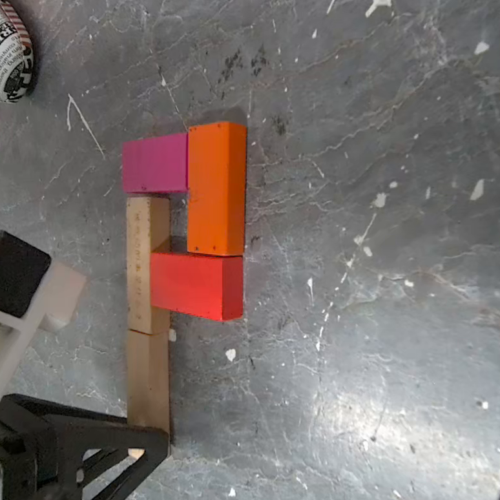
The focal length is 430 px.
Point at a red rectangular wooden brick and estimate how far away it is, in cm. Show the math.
Position in the image: (194, 283)
Endpoints: (195, 315), (198, 255)
Size in pixels = √((198 − 195)² + (315 − 255)²) = 60 px
Actual size ≈ 3.0 cm
Distance from the camera = focal length × actual size / size in pixels = 430 × 3.0 / 60 = 21.5 cm
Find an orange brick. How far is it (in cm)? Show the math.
Position in the image: (216, 141)
Endpoints: (188, 188), (245, 188)
Size in pixels = 245 − 188 = 57 px
Actual size ≈ 3.0 cm
Distance from the camera = focal length × actual size / size in pixels = 430 × 3.0 / 57 = 22.6 cm
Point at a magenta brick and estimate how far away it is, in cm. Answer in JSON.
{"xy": [155, 159], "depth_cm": 24.1}
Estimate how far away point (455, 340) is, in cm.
16.0
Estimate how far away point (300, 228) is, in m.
0.201
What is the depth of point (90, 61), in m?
0.307
